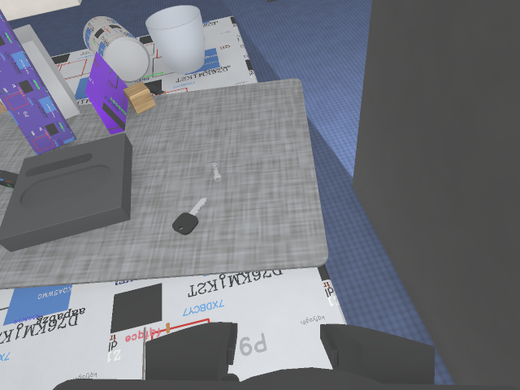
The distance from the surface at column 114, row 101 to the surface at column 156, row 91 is 6.5 centimetres.
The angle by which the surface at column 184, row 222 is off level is 1 deg.
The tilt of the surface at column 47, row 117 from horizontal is 60 deg.
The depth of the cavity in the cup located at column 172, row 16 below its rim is 7.1 centimetres.
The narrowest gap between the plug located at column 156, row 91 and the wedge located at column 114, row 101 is 2.5 centimetres.
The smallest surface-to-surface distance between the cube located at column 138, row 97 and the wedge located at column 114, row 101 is 0.6 centimetres.
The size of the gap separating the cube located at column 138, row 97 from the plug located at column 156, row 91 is 1.3 centimetres.
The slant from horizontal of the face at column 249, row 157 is 0 deg.
